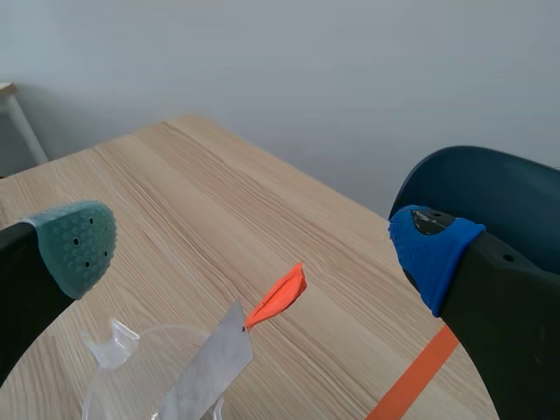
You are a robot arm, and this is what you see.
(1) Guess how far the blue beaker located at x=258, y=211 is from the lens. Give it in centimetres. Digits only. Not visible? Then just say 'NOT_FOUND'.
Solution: NOT_FOUND
(2) Give the pixel coordinates of an orange tag. Not visible? Then just say 'NOT_FOUND'.
Solution: x=277, y=296
(3) How much distance lies between the spot at pixel x=196, y=24 and the spot at pixel x=448, y=358, point to point in centimetres? Digits only.
Solution: 69.5
(4) Say the depth of the dark blue chair located at x=490, y=188. Give it in centimetres. Digits only. Not visible? Then just say 'NOT_FOUND'.
Solution: 44.5
